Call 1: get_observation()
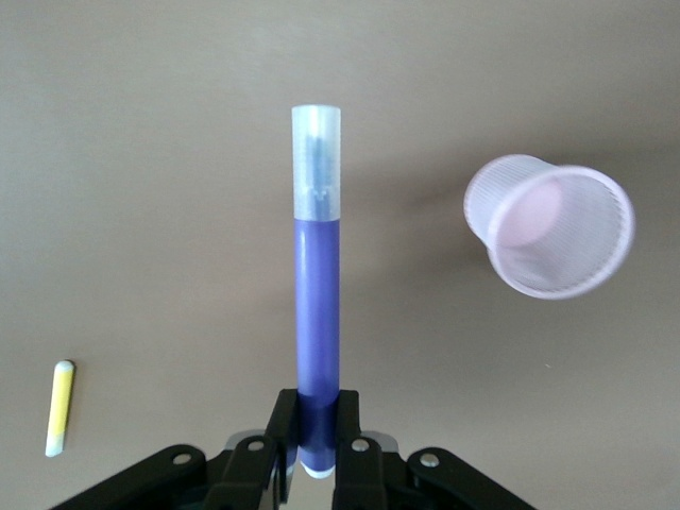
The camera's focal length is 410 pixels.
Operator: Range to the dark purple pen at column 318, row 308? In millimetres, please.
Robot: 134
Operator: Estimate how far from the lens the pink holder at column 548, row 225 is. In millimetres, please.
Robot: 358
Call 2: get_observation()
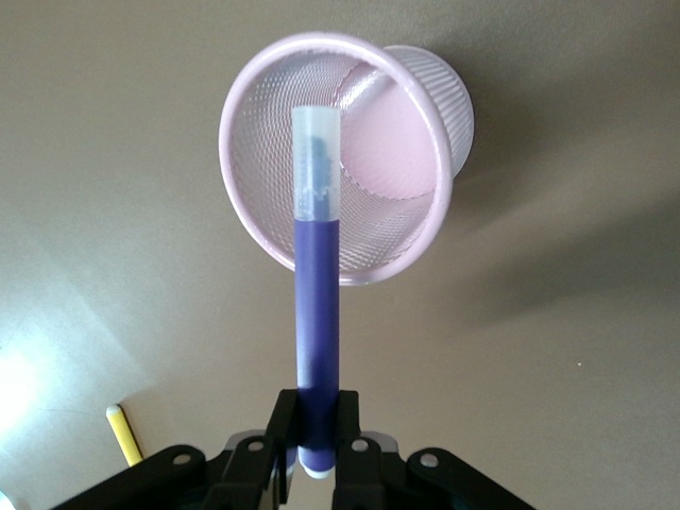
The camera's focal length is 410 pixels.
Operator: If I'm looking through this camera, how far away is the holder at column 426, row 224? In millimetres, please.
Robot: 141
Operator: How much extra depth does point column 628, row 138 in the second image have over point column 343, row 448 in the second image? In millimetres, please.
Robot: 71
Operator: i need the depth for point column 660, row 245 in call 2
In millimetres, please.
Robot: 201
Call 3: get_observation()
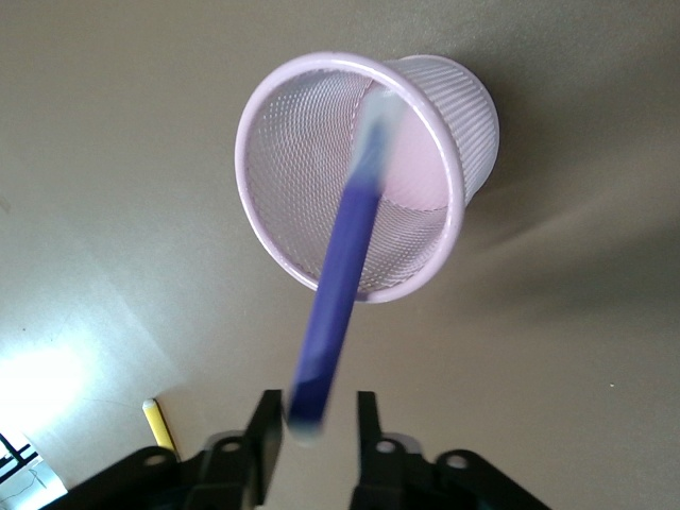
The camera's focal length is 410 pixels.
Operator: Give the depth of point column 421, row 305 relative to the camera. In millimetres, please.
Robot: 268
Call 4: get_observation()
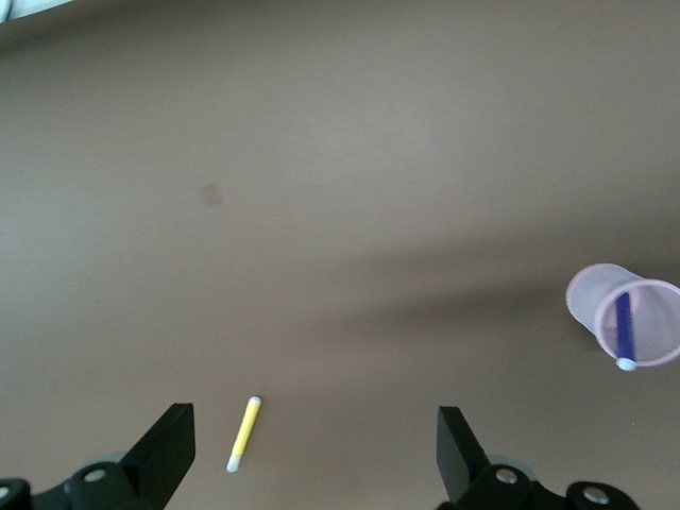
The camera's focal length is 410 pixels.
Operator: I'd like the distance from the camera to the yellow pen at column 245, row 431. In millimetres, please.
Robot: 606
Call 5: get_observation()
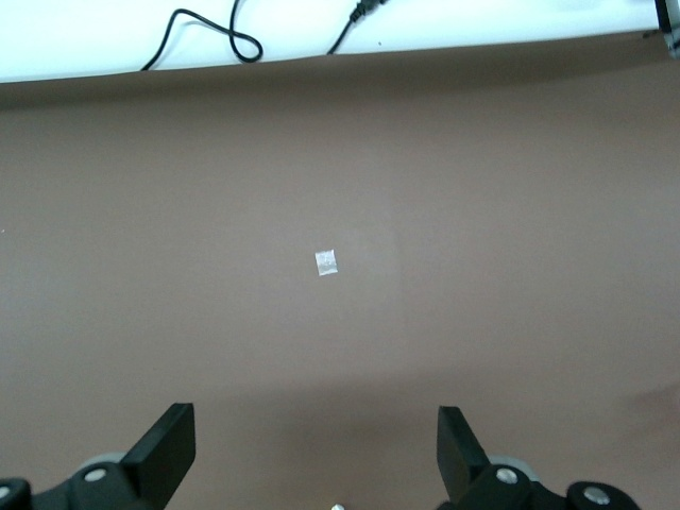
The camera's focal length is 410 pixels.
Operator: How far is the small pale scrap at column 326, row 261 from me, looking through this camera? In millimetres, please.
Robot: 526
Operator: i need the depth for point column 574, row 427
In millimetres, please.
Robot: 505
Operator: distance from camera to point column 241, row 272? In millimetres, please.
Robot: 524
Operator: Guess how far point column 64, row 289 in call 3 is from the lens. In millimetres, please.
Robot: 506
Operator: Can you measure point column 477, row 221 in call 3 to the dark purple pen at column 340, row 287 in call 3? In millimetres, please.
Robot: 118
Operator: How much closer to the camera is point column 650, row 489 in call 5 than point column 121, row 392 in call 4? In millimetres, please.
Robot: 144
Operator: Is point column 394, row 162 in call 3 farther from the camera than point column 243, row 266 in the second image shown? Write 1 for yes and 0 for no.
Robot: 0
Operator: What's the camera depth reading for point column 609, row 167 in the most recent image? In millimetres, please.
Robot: 543
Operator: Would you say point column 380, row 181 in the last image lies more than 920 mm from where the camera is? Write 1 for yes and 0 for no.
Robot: 0
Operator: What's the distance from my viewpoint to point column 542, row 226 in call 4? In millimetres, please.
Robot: 494
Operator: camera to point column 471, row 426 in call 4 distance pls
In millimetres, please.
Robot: 556
